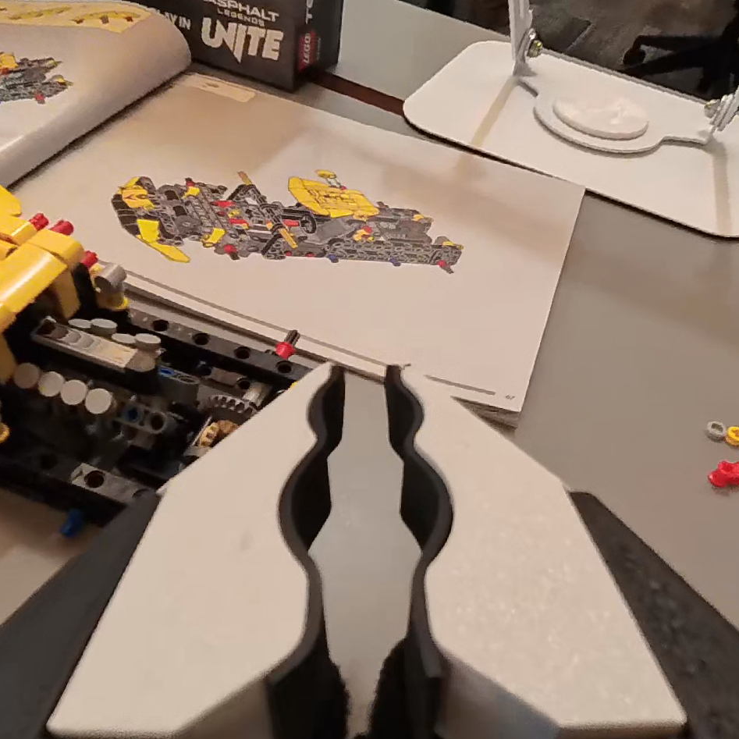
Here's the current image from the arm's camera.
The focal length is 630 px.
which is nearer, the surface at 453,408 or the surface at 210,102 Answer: The surface at 453,408, I think.
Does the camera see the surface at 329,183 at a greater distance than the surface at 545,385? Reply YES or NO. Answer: YES
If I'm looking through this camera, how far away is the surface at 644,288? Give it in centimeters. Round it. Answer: I'd say 32 centimetres.
